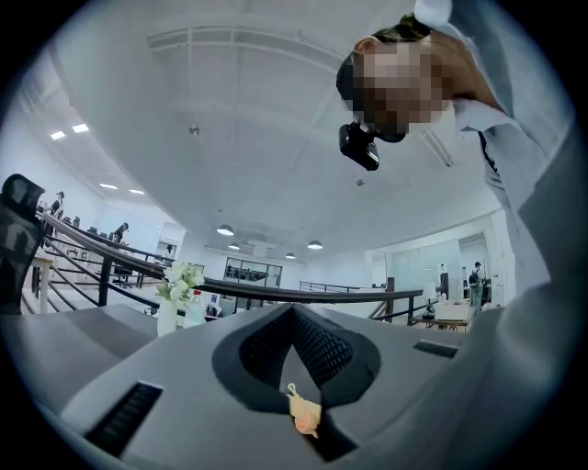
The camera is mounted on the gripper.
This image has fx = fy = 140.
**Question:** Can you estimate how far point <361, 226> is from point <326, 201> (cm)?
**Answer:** It comes to 139.1 cm.

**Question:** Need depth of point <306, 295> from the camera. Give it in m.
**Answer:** It's 0.846 m away.

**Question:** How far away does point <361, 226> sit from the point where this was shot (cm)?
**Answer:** Depth: 418.8 cm.

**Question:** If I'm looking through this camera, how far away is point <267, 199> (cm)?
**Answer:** Looks like 437.6 cm.

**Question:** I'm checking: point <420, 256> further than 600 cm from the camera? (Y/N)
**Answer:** N

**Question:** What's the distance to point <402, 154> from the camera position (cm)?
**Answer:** It's 215.7 cm away.

